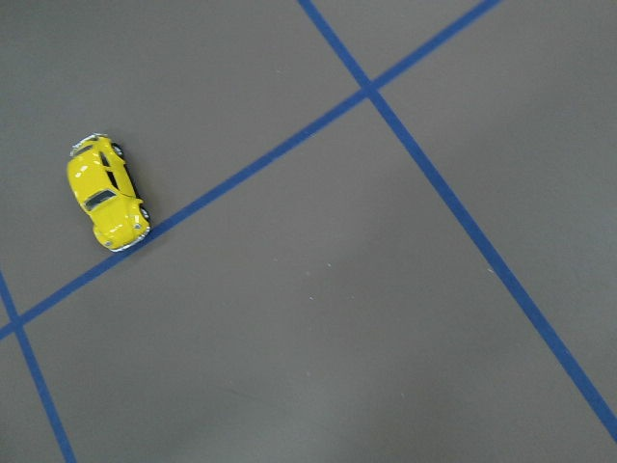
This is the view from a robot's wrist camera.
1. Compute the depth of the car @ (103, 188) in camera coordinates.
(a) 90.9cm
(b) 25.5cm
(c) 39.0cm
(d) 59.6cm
c
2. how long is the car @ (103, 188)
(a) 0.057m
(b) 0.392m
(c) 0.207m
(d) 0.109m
d
